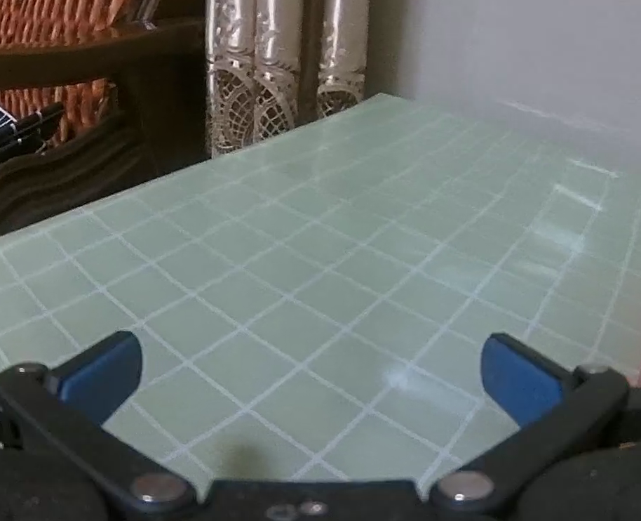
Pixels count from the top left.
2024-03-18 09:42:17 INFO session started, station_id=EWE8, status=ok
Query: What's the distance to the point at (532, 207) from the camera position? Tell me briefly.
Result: Approximately 373mm.
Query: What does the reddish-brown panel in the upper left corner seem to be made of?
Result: It seems to be made of woven wicker or rattan.
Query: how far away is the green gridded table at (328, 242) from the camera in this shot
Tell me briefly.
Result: That's 315mm.
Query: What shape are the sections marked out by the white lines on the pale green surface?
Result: They are squares or rectangles laid out in a grid.
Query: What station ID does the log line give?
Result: EWE8
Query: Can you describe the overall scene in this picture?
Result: A pale green surface with a white grid fills most of the view, with nothing lying on it. Behind it are a plain grey wall, shiny patterned fabric and dark furniture with a woven panel. Two black gripper fingers with blue pads reach in from the bottom corners.
